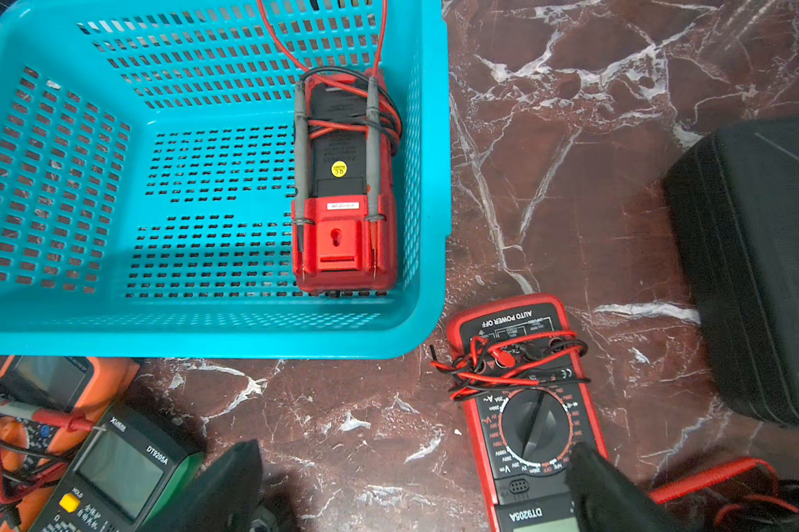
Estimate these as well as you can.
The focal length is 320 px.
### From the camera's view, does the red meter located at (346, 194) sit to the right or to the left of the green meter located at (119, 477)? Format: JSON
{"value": "right"}

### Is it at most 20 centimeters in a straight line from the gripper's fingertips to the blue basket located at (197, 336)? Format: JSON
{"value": true}

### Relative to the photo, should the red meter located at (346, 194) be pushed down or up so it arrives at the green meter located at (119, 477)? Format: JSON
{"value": "down"}

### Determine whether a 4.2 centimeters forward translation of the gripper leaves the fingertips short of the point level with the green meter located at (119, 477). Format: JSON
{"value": true}

